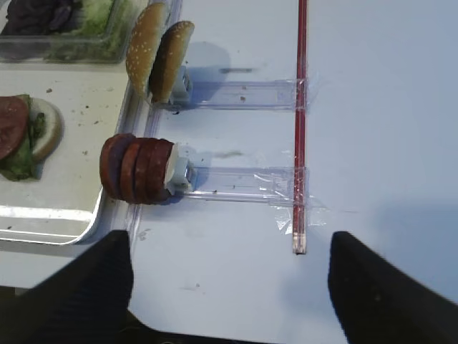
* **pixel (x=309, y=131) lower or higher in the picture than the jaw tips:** higher
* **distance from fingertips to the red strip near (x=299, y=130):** 27.1 centimetres
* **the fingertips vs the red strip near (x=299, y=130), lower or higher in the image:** lower
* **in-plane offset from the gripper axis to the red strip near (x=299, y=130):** right 7.5 centimetres, then down 3.3 centimetres
